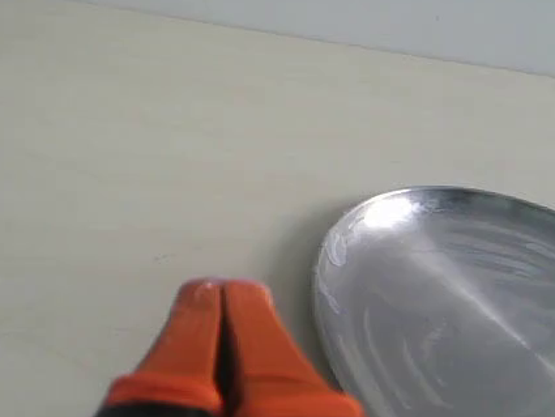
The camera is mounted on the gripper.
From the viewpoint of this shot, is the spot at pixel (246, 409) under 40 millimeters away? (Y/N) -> N.
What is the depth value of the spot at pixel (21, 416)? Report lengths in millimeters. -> 263
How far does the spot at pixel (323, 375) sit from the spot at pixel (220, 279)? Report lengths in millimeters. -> 72
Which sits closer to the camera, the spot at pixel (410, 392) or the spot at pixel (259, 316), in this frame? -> spot at pixel (259, 316)
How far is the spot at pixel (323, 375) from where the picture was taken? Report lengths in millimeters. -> 315
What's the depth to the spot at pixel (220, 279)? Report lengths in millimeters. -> 343
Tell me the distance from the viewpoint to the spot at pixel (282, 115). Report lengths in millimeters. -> 503
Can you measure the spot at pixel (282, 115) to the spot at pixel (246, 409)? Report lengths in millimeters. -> 432
